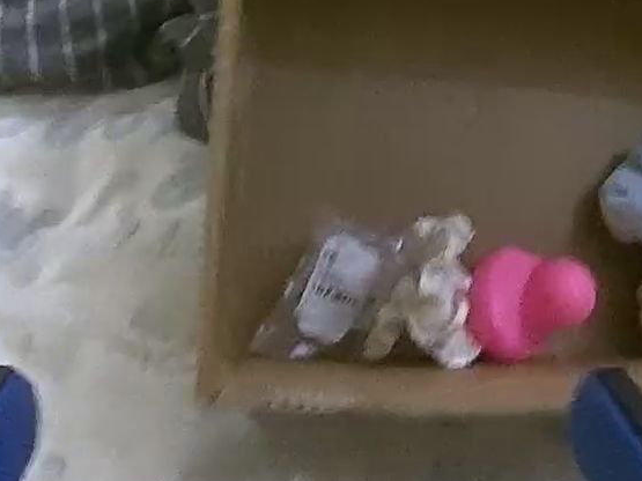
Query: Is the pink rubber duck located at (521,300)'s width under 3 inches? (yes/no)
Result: yes
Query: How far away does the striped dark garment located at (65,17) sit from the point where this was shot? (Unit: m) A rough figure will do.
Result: about 0.31 meters
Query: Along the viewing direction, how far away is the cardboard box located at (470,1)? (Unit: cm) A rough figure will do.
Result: about 31 centimeters
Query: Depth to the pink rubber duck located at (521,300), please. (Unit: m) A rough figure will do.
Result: about 0.26 meters
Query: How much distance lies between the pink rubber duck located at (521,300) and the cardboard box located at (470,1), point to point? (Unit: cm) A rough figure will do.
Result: about 14 centimeters
